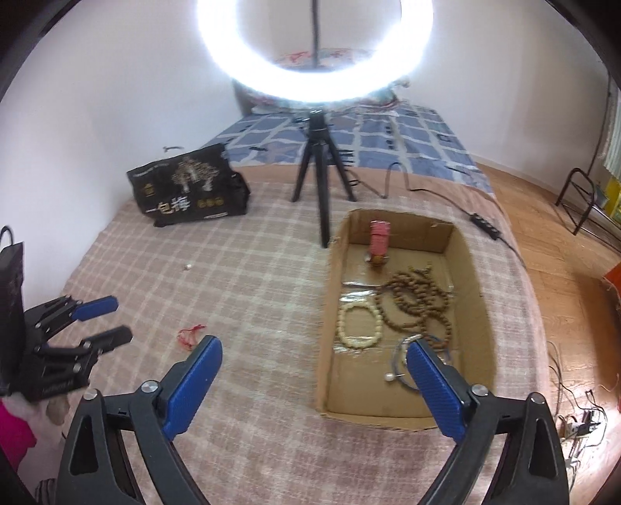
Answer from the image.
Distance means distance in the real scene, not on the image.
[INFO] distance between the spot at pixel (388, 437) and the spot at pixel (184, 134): 0.994 metres.
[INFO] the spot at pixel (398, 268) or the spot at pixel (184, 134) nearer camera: The spot at pixel (398, 268).
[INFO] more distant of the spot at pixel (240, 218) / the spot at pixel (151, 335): The spot at pixel (240, 218).
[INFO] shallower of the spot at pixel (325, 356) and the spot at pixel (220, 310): The spot at pixel (325, 356).
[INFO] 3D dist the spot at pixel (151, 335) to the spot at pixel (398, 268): 0.368 metres.
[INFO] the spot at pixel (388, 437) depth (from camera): 0.192 metres.
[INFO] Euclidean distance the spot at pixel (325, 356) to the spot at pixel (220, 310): 0.163 metres.
